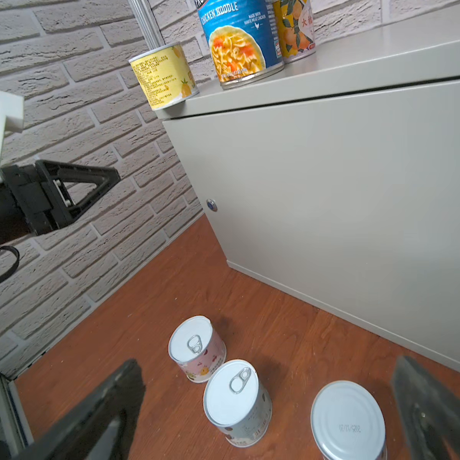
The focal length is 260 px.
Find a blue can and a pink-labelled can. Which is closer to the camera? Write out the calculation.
Blue can: at (240, 24), depth ≈ 26.9 cm
Pink-labelled can: at (196, 347), depth ≈ 40.0 cm
Compare the depths: 26.9 < 40.0
Closer to the camera: blue can
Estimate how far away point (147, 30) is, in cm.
72.7
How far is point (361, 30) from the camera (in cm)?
47.4
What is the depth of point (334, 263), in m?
0.363
